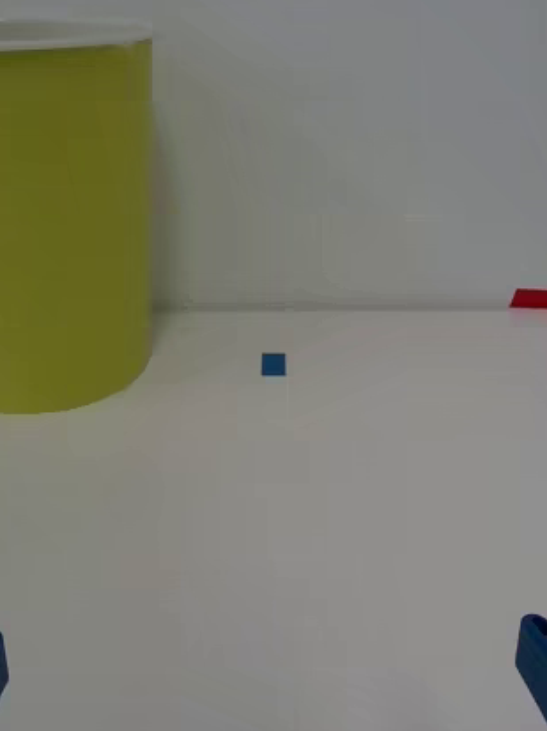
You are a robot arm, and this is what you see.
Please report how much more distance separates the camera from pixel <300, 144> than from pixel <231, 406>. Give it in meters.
Approx. 0.091 m.
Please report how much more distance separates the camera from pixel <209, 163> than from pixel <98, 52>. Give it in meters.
Approx. 0.200 m.
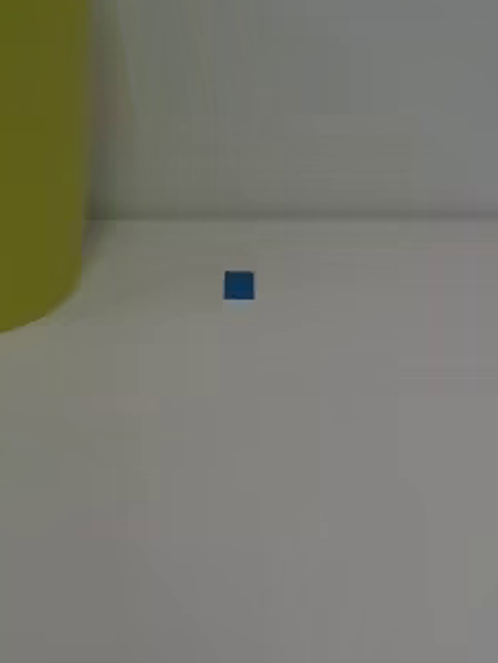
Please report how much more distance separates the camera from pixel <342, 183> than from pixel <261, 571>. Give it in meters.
Approx. 0.317 m.
